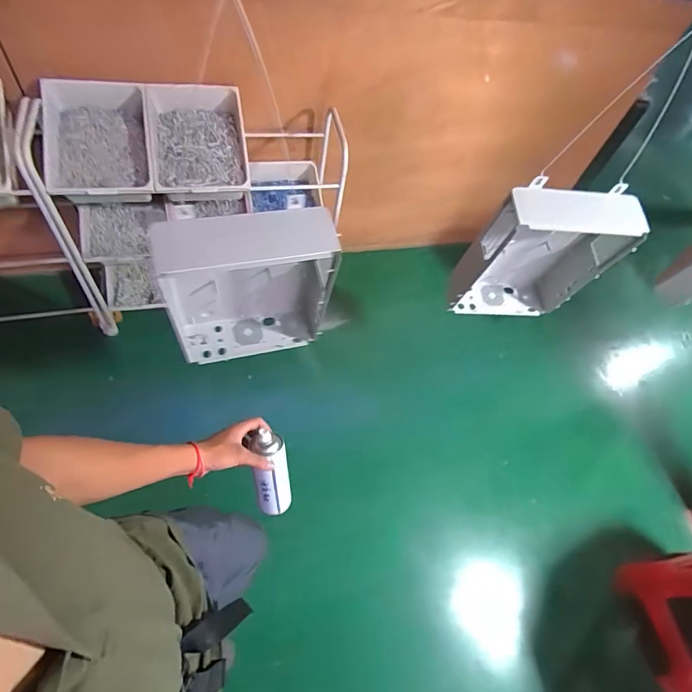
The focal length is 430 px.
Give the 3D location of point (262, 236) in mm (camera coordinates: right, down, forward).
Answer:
(-149, -196, 774)

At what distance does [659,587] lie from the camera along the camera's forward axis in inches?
58.89

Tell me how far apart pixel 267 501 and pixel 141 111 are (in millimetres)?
1255

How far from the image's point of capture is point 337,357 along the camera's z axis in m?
1.860

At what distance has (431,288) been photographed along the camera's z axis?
1.947 metres

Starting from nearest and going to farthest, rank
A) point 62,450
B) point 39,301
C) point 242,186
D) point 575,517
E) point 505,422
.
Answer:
point 62,450 < point 242,186 < point 575,517 < point 505,422 < point 39,301

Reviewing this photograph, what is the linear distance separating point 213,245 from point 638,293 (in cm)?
215.5

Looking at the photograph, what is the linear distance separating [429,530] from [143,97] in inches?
68.53

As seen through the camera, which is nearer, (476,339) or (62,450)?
(62,450)

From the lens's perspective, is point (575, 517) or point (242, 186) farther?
point (575, 517)

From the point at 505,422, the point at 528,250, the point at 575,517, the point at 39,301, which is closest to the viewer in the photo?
the point at 528,250

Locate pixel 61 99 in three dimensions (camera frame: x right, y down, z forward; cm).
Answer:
(-85.6, -74.2, 129.9)

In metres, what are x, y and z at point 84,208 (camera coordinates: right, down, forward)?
(-0.889, -0.468, 1.468)

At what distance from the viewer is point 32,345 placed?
164.9 cm

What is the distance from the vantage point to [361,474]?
167.0 centimetres

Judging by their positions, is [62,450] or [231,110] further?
[231,110]

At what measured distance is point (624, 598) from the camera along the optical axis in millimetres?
1592

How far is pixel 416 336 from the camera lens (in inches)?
74.25

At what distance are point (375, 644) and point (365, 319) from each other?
3.915 feet

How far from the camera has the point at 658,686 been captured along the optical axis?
1.378 m

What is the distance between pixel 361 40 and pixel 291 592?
1822 mm

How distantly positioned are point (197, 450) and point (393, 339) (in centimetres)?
129.7

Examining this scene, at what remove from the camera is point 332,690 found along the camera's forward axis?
4.091ft
